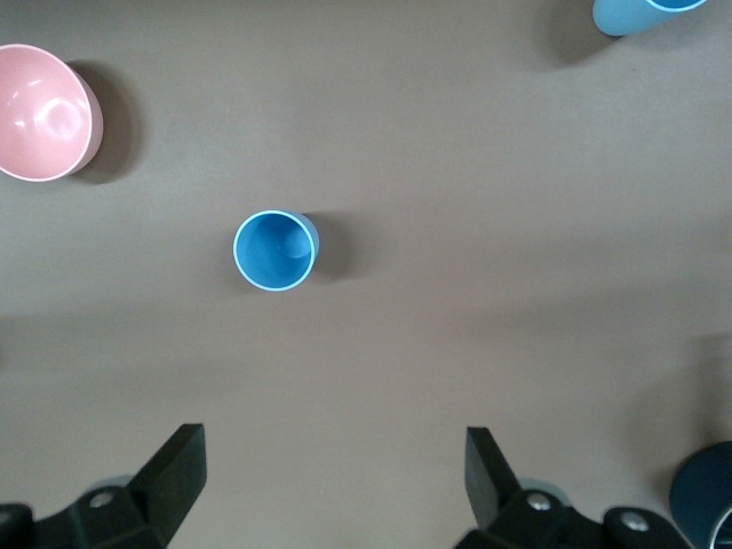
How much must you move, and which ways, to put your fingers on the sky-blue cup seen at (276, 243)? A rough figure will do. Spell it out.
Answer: left by ten centimetres / up by six centimetres / forward by thirty-seven centimetres
